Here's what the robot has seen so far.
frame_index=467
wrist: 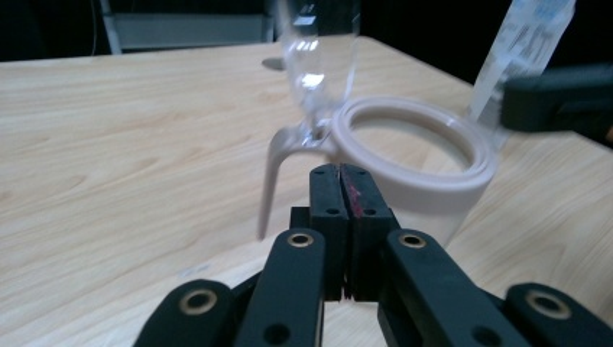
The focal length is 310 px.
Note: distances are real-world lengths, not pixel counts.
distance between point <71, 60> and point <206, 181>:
27.8 centimetres
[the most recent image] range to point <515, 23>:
31.1 centimetres
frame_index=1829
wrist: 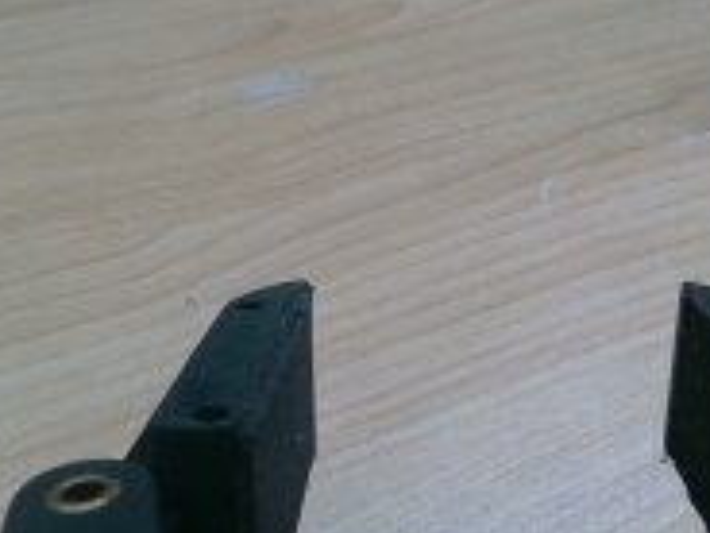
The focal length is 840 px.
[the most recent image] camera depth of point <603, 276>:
19.0 centimetres
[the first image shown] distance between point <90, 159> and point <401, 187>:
23.8 centimetres
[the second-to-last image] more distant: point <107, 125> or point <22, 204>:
Point <107, 125>
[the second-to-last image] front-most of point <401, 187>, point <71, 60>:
Point <401, 187>
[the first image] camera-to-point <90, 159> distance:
24.3 centimetres
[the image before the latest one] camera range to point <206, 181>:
24.1 centimetres
